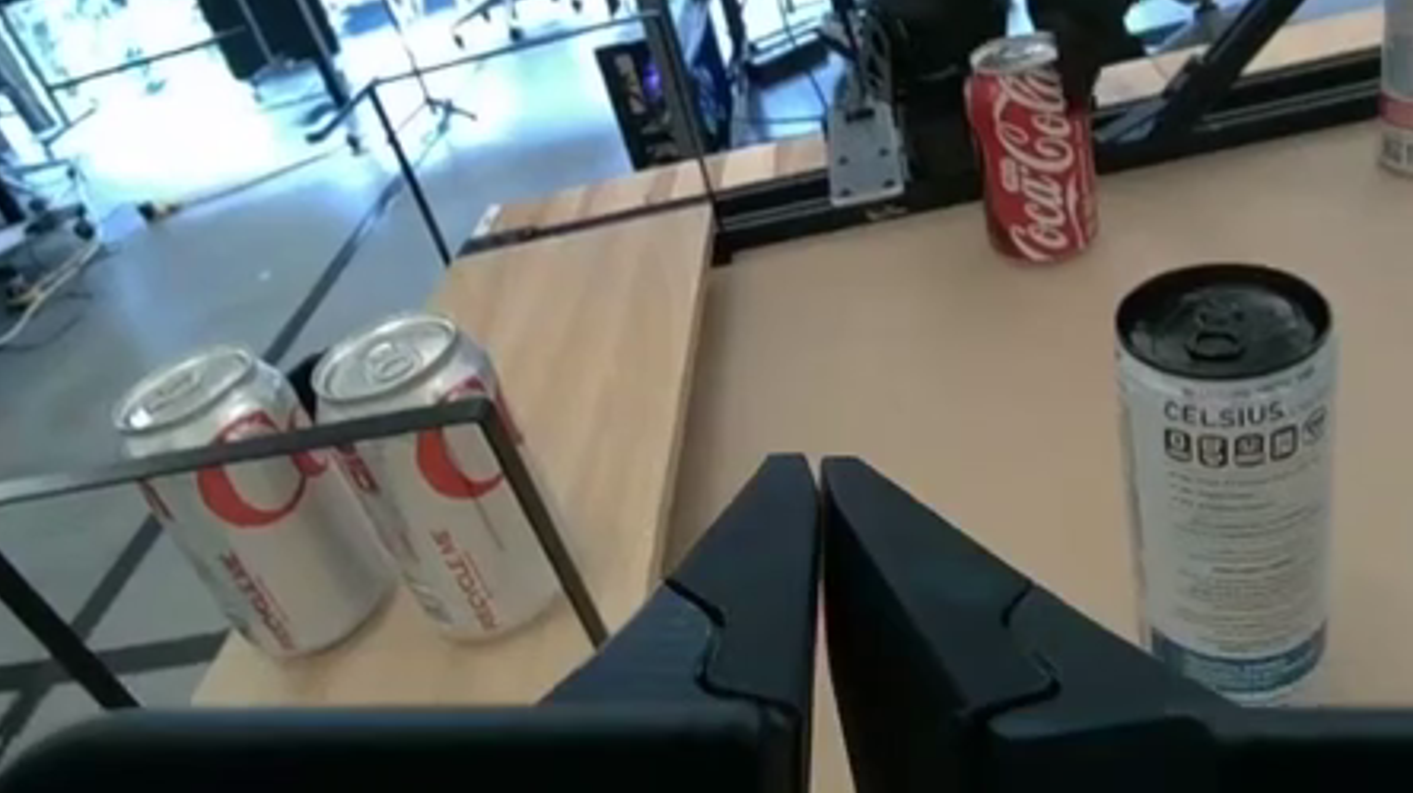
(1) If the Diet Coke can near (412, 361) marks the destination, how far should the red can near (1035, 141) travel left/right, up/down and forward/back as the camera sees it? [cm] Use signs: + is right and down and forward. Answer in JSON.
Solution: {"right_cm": -28.4, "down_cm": 11.4, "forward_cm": -21.1}
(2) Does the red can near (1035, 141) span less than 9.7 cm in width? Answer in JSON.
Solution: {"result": true}
